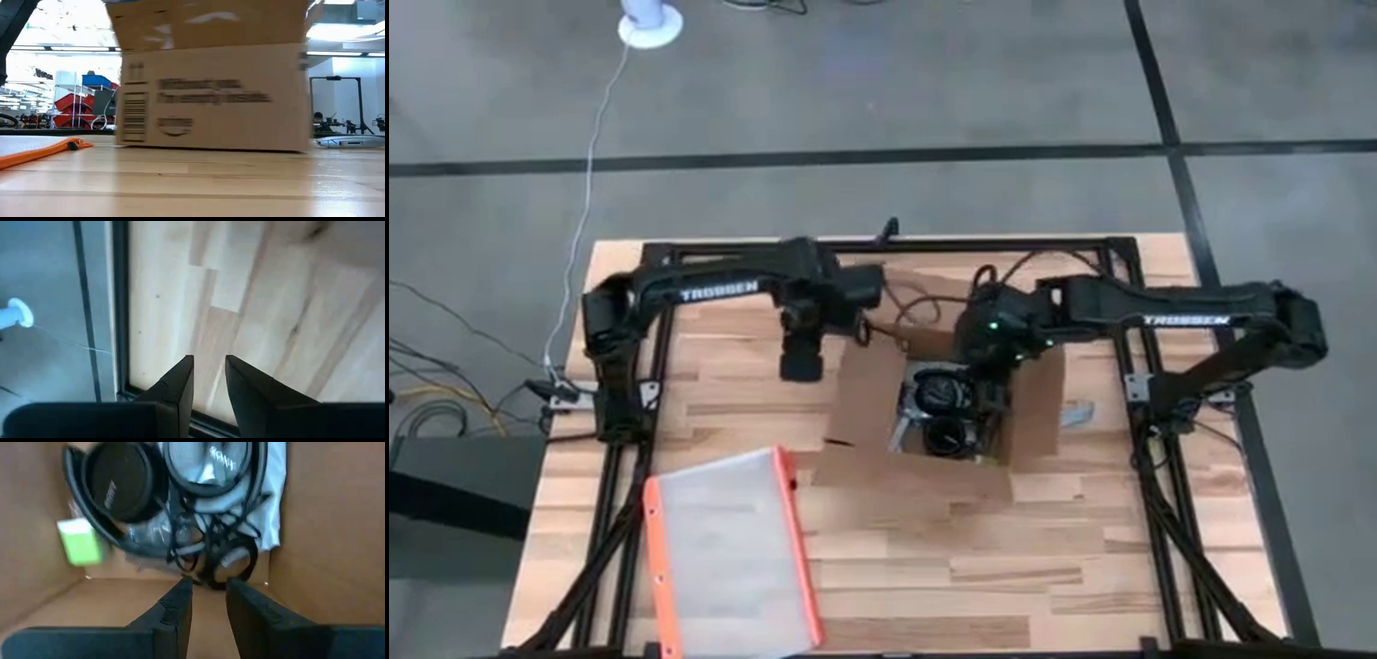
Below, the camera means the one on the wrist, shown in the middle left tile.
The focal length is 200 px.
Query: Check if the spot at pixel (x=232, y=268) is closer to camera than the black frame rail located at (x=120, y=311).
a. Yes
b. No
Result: a
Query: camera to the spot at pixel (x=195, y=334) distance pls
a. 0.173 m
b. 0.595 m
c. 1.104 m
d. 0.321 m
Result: d
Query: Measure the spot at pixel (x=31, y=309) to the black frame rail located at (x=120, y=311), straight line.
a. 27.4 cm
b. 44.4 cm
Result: a
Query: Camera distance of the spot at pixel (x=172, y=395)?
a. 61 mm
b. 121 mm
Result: a
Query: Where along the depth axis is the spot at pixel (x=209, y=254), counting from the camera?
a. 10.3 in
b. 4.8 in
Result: a
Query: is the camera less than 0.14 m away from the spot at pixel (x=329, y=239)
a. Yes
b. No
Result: b
